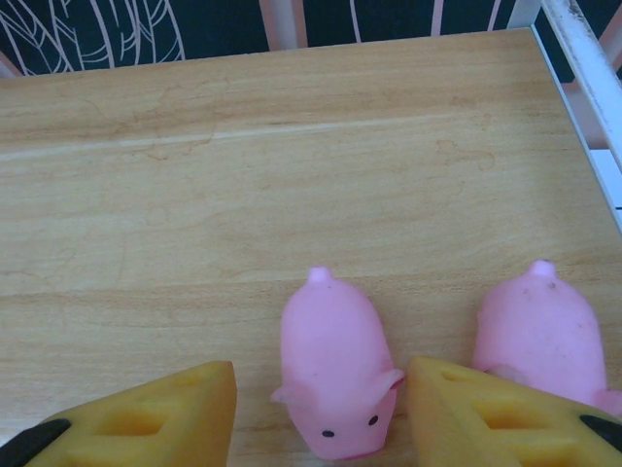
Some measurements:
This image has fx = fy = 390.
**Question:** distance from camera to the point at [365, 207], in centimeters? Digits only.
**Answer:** 14.5

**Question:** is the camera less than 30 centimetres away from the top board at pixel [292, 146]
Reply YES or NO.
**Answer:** YES

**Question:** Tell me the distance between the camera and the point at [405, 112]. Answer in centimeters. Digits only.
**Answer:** 16.5

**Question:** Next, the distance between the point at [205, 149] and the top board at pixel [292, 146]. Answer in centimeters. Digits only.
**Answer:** 3.8

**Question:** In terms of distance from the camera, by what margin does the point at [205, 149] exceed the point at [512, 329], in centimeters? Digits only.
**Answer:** 7.1

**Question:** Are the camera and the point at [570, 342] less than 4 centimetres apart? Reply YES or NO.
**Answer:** NO

